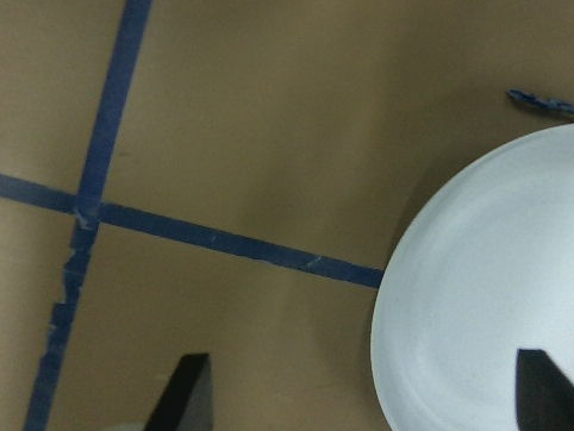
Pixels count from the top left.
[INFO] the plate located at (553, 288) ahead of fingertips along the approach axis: 0.144 m
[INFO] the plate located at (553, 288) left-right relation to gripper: right
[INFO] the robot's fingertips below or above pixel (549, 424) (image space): above
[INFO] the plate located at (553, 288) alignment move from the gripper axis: right 0.118 m, down 0.024 m
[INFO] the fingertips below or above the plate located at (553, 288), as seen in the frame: below
